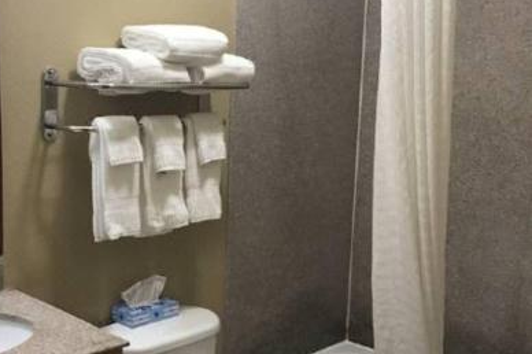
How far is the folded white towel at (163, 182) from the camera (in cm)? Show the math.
Edge pixels: (161, 115), (165, 233)
Actual size ≈ 33.4 cm
Size in pixels = sqrt((165 - 161)^2 + (233 - 115)^2) = 118 px
Focal length ≈ 740 px
Distance = focal length * actual size / size in pixels = 740 * 33.4 / 118 = 209.5 cm
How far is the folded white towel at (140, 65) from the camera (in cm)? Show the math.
Edge pixels: (76, 64), (186, 69)
Actual size ≈ 29.3 cm
Size in pixels = sqrt((186 - 76)^2 + (69 - 64)^2) = 110 px
Distance = focal length * actual size / size in pixels = 740 * 29.3 / 110 = 197.1 cm
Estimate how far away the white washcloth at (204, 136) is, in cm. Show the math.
Edge pixels: (202, 112), (215, 162)
Actual size ≈ 15.2 cm
Size in pixels = sqrt((215 - 202)^2 + (162 - 112)^2) = 52 px
Distance = focal length * actual size / size in pixels = 740 * 15.2 / 52 = 216.3 cm
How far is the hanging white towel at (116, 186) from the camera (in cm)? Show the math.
Edge pixels: (115, 115), (115, 240)
Actual size ≈ 33.6 cm
Size in pixels = 240 - 115 = 125 px
Distance = focal length * actual size / size in pixels = 740 * 33.6 / 125 = 198.9 cm
